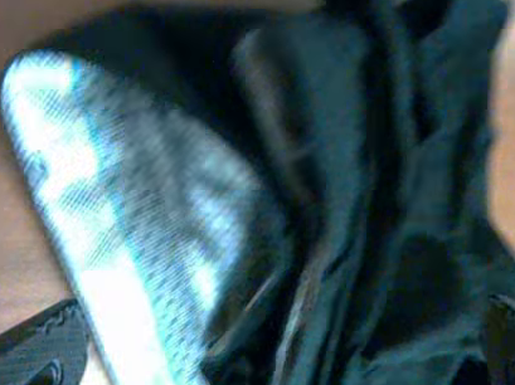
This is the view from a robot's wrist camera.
What depth does the camera see the fabric at pixel (226, 88) at? [centimetres] Return JSON.
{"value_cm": 17.9}

The fabric at pixel (226, 88) — how much sideways and how much up or down to line up? [centimetres] Return JSON. Positive means right and up.
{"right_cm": -2.6, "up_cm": 2.8}

